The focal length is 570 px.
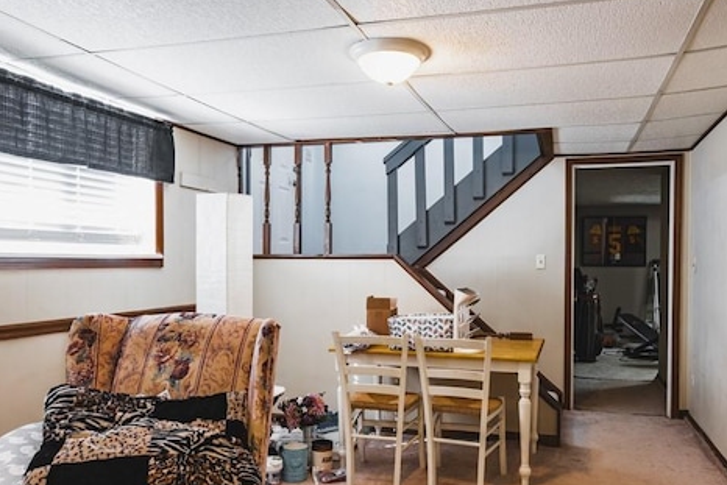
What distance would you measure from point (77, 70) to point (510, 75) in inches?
85.0

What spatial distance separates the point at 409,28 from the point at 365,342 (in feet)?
5.45

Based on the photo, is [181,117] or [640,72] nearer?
[640,72]

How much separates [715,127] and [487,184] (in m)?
1.80

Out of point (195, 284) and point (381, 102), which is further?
point (195, 284)

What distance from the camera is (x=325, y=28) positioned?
92.5 inches

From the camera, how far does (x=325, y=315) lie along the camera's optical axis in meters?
4.49

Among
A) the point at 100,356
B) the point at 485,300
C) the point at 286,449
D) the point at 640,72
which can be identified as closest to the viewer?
the point at 100,356

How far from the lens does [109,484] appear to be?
1.48 meters

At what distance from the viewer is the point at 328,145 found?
15.2 feet

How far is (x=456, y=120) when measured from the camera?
12.7 ft

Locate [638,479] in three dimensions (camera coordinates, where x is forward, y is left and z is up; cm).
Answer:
(320, -161, -139)

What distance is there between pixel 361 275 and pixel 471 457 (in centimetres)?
155

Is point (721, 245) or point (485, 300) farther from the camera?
point (485, 300)

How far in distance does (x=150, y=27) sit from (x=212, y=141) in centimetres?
218

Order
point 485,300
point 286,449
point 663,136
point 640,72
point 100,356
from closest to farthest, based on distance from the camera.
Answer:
point 100,356
point 640,72
point 286,449
point 663,136
point 485,300

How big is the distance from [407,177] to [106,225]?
352 centimetres

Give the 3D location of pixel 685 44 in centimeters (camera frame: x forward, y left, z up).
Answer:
(232, -134, 82)

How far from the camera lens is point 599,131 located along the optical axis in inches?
155

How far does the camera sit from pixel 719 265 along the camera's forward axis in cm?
356

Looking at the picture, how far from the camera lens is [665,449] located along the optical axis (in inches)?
146

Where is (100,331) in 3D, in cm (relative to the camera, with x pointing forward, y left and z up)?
(216, 95, -32)

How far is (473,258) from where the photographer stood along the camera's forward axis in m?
4.93
